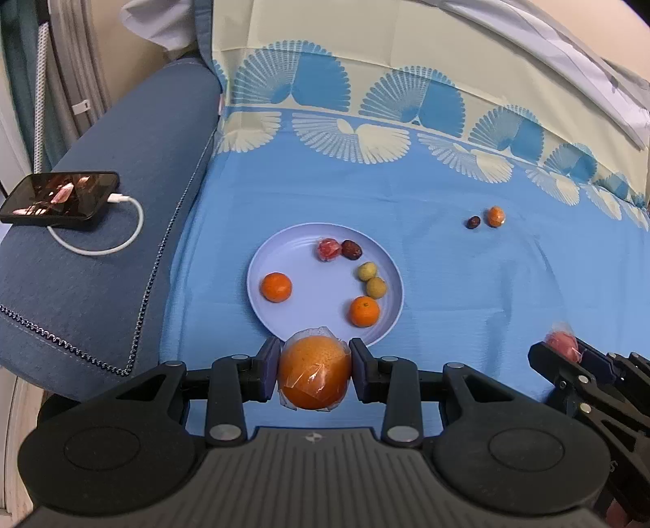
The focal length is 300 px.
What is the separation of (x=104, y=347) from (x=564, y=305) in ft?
2.22

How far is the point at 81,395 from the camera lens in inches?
7.46

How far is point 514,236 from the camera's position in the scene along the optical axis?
1.645 feet

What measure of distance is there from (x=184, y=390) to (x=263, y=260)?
319 mm

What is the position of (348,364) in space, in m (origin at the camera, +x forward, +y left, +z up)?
(0.122, -0.013, -0.039)

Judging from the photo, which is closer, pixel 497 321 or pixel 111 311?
pixel 111 311

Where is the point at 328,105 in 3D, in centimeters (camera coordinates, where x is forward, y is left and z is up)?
(61.7, -2.7, 37.6)

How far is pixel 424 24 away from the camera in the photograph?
0.47 metres

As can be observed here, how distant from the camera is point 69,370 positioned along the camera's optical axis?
0.18m

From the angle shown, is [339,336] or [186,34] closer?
[339,336]

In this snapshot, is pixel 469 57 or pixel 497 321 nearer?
pixel 497 321

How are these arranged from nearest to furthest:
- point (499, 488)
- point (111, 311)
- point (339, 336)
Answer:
point (499, 488)
point (111, 311)
point (339, 336)

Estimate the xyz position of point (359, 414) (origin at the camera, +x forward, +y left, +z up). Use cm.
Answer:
(30.5, -4.7, -15.9)

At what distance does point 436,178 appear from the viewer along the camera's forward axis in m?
0.58

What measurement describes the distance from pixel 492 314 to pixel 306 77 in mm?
592

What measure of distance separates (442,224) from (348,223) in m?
0.17

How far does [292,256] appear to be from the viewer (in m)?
0.42

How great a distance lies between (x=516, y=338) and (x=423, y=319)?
0.16 metres

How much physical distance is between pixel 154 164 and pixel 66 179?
0.13 m

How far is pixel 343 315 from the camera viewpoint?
0.38 metres

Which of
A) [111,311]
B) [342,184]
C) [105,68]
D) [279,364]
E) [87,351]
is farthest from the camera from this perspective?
[105,68]

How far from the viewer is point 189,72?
1.626 ft

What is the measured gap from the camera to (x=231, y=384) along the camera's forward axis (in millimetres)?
81
